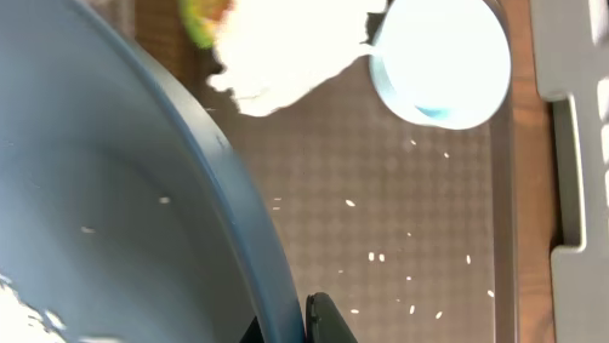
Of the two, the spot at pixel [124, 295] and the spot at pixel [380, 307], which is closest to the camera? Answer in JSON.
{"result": "spot at pixel [124, 295]"}
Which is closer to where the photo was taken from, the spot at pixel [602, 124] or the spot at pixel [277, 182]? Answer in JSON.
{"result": "spot at pixel [277, 182]"}
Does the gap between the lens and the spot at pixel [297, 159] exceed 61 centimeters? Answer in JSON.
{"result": false}
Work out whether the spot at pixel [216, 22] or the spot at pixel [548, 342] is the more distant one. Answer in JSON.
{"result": "spot at pixel [548, 342]"}
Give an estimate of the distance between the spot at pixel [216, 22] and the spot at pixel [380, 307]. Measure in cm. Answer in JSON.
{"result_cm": 26}
